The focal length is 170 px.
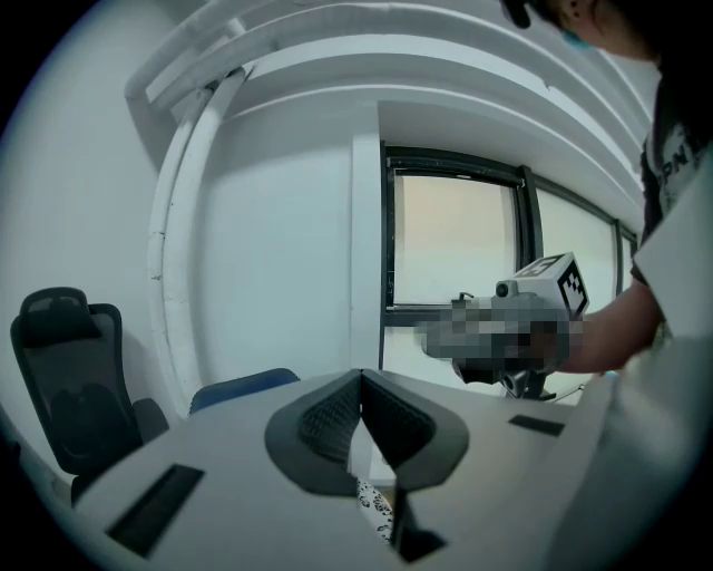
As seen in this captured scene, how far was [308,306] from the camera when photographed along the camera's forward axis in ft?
1.83

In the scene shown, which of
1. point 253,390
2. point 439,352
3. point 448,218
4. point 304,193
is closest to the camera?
point 439,352

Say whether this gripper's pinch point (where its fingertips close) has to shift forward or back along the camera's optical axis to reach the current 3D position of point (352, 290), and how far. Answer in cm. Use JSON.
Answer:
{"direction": "forward", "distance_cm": 41.0}

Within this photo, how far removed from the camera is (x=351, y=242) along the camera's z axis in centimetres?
51.5

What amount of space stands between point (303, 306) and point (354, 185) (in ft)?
1.43

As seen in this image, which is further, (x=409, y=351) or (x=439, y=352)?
(x=409, y=351)

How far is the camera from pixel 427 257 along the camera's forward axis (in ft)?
2.75

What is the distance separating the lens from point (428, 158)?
28.09 inches

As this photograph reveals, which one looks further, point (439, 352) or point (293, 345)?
point (293, 345)

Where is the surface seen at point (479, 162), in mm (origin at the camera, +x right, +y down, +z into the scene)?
(687, -689, 690)

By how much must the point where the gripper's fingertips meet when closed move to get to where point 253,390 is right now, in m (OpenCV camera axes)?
(-0.278, 0.223, 0.247)

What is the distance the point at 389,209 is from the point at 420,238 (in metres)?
0.23

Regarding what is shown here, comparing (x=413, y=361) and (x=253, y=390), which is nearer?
(x=253, y=390)

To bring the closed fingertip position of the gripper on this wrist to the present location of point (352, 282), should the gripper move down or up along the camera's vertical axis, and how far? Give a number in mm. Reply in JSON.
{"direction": "up", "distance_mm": 62}

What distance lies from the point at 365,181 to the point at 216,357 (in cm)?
98.6

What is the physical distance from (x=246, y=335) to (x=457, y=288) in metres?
1.03

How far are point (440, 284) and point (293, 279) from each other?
2.367 feet

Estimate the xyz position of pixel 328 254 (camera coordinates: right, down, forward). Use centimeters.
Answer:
(-9.3, -10.0, 54.0)

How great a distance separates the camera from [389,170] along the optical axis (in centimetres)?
74.1

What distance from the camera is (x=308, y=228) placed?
21.31 inches

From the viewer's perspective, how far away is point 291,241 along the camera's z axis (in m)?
0.55

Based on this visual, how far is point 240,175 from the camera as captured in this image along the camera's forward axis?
55.7 cm

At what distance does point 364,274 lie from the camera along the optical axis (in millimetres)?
513

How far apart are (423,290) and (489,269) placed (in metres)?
0.41

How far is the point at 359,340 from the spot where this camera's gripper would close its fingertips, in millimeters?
438

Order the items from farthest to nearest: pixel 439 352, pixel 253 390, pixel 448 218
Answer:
pixel 448 218
pixel 253 390
pixel 439 352

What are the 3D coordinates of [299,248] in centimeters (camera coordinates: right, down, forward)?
(-19.6, -12.7, 54.9)
